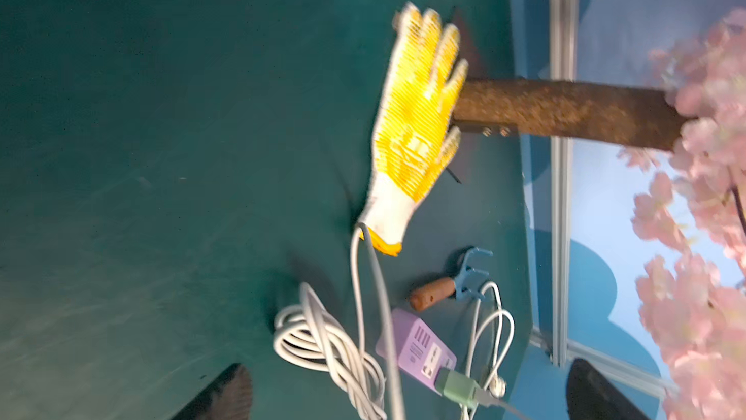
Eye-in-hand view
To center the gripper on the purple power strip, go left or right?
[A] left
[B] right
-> B
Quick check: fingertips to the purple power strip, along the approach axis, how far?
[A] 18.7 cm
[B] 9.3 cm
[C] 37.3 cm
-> A
